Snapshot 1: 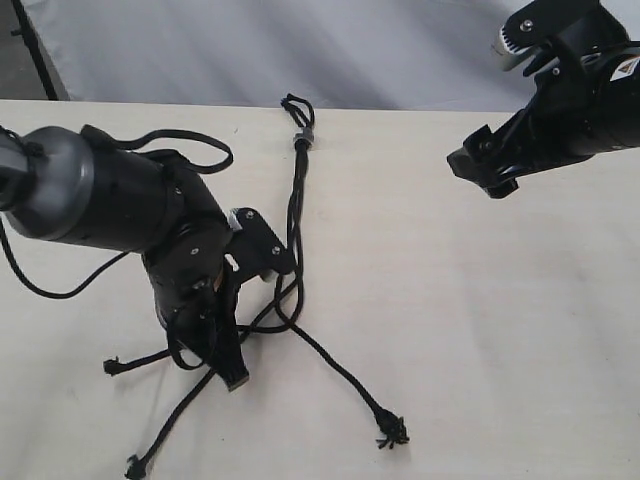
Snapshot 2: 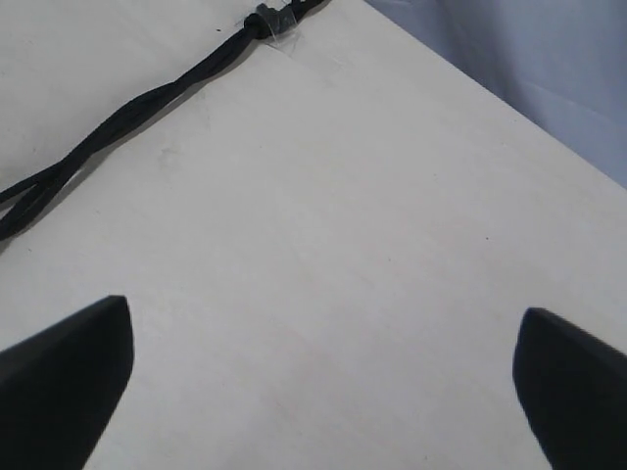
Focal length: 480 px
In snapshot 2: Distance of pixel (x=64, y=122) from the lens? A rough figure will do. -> 37 cm
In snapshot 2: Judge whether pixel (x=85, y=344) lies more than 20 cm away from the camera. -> No
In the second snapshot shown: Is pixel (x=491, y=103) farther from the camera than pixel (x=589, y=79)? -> No
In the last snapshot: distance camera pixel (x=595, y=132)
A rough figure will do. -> 77 cm
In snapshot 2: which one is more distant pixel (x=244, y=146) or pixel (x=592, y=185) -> Pixel (x=592, y=185)
